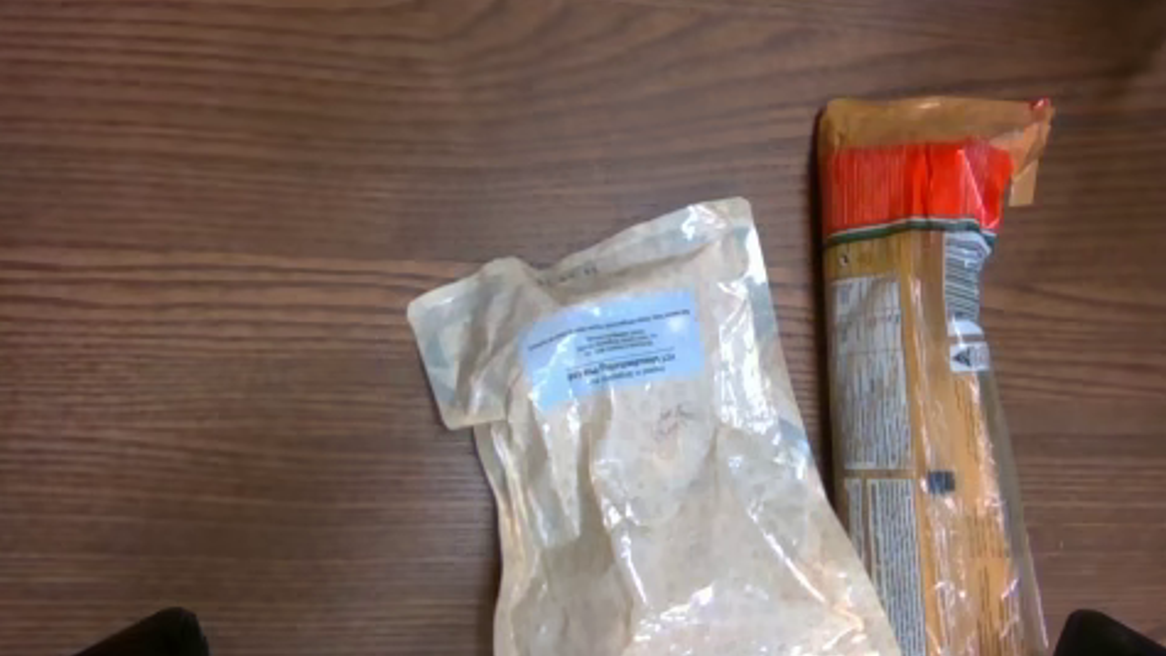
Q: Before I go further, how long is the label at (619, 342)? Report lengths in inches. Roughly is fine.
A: 3 inches
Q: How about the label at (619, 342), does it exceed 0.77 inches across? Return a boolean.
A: true
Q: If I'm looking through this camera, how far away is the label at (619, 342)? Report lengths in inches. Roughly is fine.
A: 12 inches
